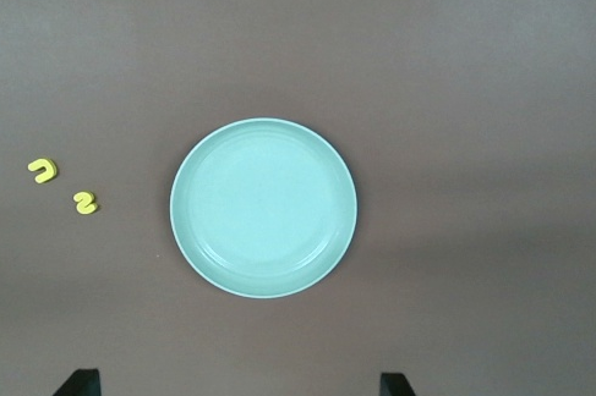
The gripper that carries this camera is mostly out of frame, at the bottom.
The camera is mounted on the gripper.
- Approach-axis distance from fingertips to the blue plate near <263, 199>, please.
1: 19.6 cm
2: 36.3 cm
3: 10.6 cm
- 2
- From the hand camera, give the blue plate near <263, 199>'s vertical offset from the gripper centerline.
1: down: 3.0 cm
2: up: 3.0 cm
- 2
